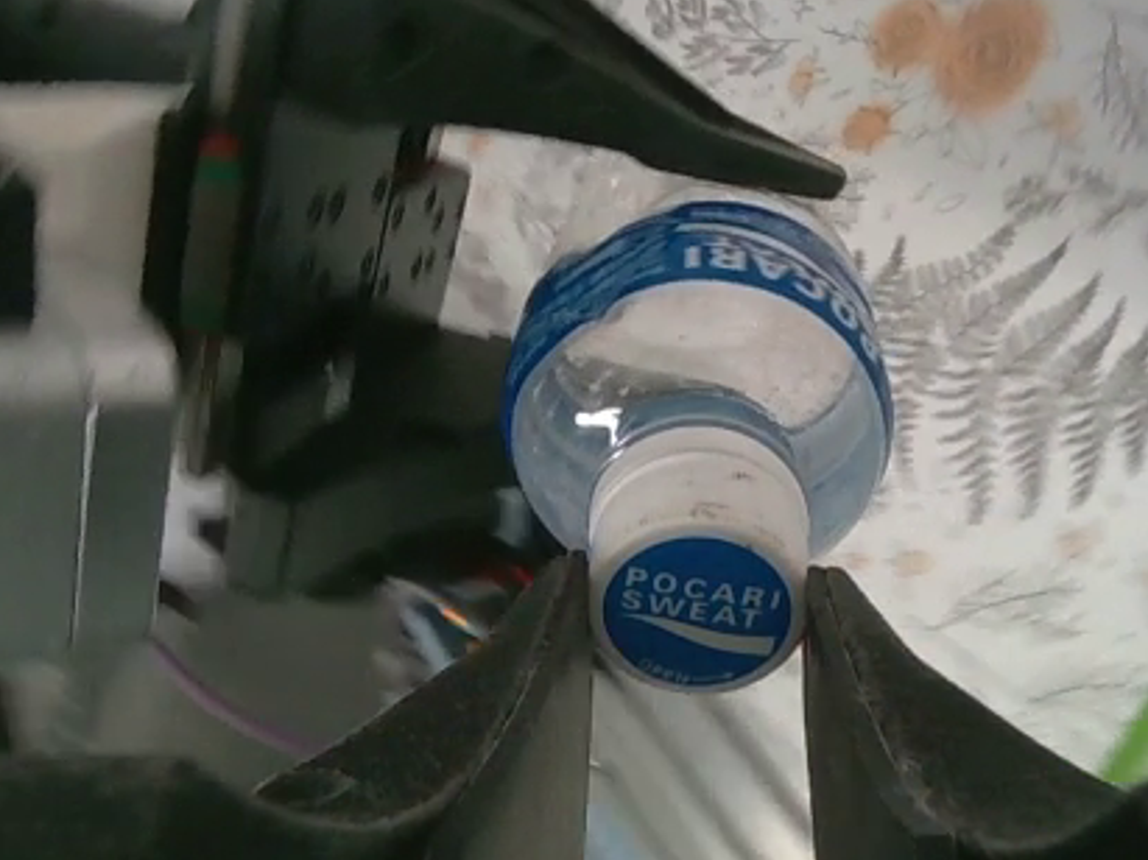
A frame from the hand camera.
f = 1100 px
Prompt: gripper aperture needed for the white cap? Measure in mm.
Response: 27

